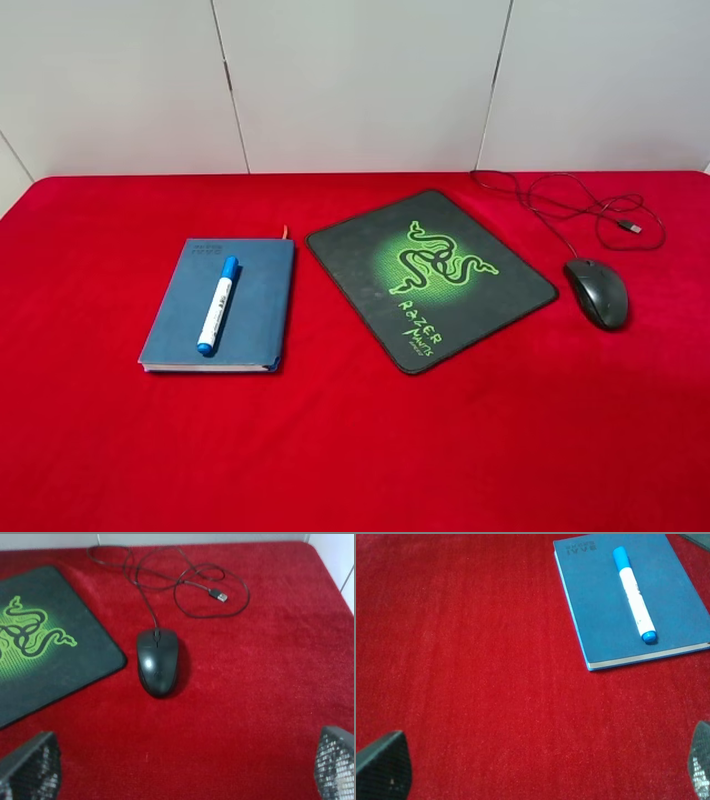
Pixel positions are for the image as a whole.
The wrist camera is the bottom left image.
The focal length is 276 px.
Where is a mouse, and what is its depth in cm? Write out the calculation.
Position in the image: (158, 660)
Edges: (138, 662), (177, 662)
Apparent span = 177 - 138 = 39 px
Actual span ≈ 5.5 cm
Distance = focal length * actual span / apparent span = 276 * 5.5 / 39 = 38.9 cm
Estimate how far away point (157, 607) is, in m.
0.506
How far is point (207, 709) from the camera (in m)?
0.379
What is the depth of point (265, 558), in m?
0.617
